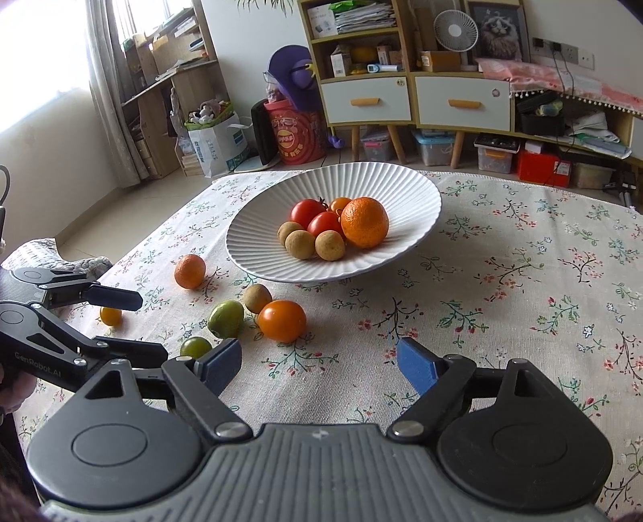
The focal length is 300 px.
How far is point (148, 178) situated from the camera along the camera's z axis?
79.74 inches

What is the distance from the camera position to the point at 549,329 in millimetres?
172

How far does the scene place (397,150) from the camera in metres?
1.154

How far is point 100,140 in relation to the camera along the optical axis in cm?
169.5

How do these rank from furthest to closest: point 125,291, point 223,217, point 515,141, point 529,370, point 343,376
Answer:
point 515,141
point 223,217
point 125,291
point 343,376
point 529,370

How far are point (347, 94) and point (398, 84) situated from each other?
0.215 m

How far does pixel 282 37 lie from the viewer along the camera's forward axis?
1.144m

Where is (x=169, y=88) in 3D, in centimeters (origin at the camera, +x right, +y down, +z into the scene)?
(-98.5, -121.5, 151.6)

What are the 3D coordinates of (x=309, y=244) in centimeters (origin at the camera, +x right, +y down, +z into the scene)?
(-0.8, -2.4, 25.2)

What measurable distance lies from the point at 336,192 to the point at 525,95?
948mm

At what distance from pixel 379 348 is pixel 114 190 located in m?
2.506

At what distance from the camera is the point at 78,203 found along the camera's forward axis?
167.9cm

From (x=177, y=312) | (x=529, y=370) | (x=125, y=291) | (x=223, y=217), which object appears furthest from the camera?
(x=223, y=217)

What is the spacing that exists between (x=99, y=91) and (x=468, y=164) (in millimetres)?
2394

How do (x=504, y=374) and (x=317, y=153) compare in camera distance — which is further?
(x=317, y=153)

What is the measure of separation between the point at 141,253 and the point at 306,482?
0.454 metres

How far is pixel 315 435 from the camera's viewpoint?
52 mm

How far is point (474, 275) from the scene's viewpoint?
0.230m

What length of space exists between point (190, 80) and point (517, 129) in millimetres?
1700

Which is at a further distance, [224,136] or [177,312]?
[224,136]

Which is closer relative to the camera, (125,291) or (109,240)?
(125,291)

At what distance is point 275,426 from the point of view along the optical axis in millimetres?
56

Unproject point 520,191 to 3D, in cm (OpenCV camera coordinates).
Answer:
(25.4, -10.2, 30.4)
